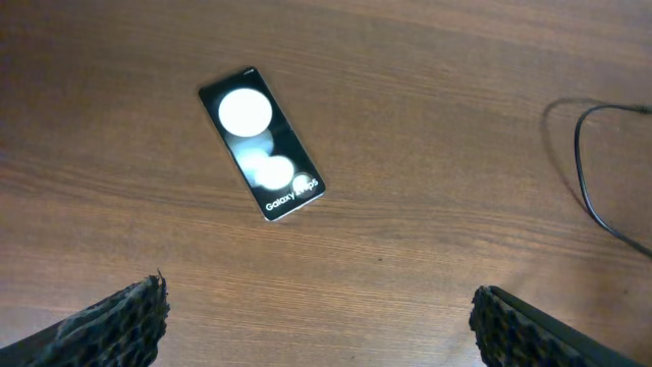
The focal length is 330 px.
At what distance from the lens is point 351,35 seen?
40.7cm

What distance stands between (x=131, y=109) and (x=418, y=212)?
1.074 feet

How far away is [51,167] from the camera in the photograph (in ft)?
1.072

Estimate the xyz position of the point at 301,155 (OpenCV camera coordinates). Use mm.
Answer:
(-28, -31, 358)

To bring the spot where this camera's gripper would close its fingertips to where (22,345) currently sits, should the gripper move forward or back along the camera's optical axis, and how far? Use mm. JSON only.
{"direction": "back", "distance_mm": 35}

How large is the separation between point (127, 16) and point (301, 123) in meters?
0.236

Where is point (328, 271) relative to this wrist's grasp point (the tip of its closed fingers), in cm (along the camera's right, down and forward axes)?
(0.3, 5.4, 24.0)

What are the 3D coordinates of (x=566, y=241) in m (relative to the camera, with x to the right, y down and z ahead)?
(0.275, 0.065, 0.375)

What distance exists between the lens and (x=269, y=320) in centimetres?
31.7

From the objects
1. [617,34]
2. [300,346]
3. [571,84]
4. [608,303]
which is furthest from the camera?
[617,34]

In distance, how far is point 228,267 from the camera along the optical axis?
0.324 meters

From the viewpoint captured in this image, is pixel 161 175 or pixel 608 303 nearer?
pixel 161 175

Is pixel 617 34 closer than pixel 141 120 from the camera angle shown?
No

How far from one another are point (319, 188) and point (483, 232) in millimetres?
188

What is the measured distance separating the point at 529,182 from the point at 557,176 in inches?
1.58

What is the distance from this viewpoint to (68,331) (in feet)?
0.211

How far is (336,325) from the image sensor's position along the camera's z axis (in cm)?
32.3

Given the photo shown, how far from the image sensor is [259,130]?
1.176ft

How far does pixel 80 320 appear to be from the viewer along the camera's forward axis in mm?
69

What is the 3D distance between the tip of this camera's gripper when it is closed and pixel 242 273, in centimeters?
24.9

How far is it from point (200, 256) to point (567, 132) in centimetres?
45.7

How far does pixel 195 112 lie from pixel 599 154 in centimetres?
48.8

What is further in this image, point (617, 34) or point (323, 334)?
point (617, 34)

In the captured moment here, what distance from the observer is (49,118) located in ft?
1.110

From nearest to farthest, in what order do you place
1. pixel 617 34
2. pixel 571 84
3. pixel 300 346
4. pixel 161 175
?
pixel 300 346, pixel 161 175, pixel 571 84, pixel 617 34

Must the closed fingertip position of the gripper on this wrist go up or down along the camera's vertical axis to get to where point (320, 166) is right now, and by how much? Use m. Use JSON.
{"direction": "up", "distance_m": 0.053}

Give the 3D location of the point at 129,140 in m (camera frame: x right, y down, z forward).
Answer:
(-0.205, -0.046, 0.343)
